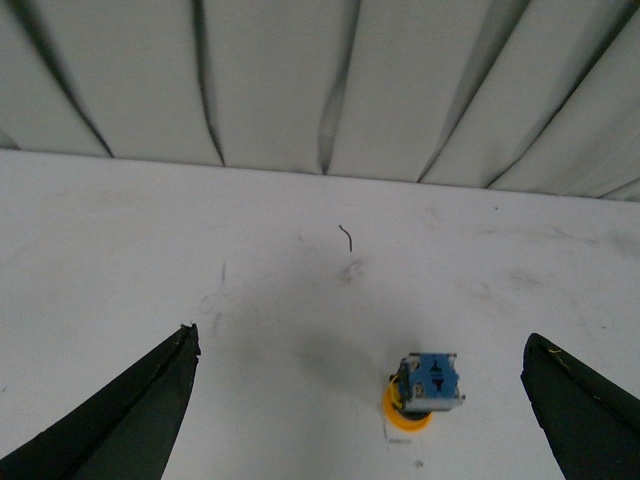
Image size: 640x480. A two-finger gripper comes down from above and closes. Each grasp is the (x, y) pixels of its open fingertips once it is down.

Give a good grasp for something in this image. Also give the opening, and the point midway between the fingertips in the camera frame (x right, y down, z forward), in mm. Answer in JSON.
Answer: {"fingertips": [[385, 343], [453, 452]], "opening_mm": 80, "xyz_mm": [65, 101, 270]}

